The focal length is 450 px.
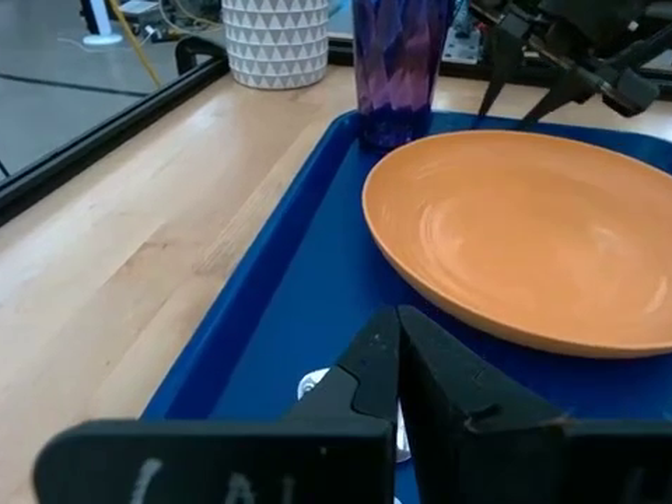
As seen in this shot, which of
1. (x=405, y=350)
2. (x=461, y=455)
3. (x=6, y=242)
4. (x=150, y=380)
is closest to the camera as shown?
(x=461, y=455)

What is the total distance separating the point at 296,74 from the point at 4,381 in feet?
1.522

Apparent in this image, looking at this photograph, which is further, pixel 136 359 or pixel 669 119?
pixel 669 119

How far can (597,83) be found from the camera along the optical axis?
37.4 centimetres

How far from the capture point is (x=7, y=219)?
362 mm

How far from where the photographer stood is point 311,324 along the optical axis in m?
0.284

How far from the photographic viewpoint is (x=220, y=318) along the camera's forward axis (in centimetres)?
25.5

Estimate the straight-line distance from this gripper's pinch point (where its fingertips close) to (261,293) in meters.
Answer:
0.191

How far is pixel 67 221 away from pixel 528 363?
1.157 feet

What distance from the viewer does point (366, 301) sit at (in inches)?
11.74

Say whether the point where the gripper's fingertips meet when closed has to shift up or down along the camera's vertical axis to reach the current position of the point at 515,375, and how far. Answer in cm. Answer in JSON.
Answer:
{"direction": "down", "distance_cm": 4.9}

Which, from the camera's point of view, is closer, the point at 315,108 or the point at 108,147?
the point at 108,147

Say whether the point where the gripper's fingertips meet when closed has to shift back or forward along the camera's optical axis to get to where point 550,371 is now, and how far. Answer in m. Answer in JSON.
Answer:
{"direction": "forward", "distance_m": 0.143}

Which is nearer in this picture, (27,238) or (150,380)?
(150,380)

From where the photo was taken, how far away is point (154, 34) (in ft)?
12.147

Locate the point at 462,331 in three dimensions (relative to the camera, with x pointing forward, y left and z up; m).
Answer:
(0.274, -0.078, -0.048)

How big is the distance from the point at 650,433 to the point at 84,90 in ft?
11.815

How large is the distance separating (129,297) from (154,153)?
206mm

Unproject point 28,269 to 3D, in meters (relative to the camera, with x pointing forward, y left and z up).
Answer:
(0.320, 0.213, -0.012)

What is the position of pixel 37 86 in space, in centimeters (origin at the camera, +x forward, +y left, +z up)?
(308.8, 199.3, 110.8)

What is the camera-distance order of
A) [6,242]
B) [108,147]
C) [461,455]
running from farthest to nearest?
1. [108,147]
2. [6,242]
3. [461,455]

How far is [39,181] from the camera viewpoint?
1.288 feet

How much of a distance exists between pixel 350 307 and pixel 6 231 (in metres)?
0.275

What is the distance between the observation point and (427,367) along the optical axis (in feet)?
0.243

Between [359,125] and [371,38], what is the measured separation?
0.291ft

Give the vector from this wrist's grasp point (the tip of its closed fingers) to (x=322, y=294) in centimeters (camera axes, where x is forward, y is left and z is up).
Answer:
(19.5, 2.3, -0.8)

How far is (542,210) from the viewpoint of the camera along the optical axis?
0.364m
